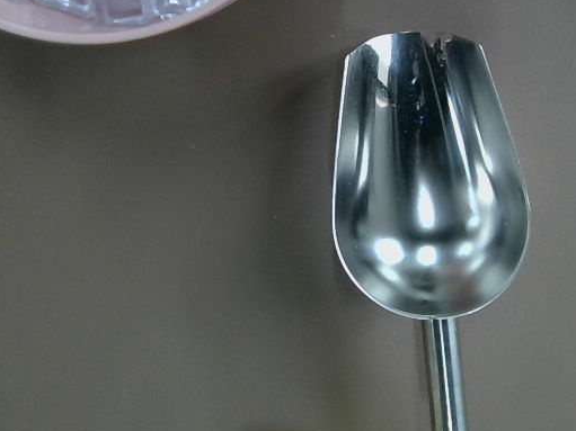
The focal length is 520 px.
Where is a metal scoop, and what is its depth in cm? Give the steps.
Position in the image: (431, 217)
Endpoints: (430, 33), (430, 391)
Apparent size = 391 - 33 = 358 px
Real size ~ 18.5 cm
Depth = focal length * real size / apparent size = 520 * 18.5 / 358 = 26.9 cm
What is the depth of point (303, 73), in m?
0.29
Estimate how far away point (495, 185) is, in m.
0.27
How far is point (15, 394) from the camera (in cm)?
31.8
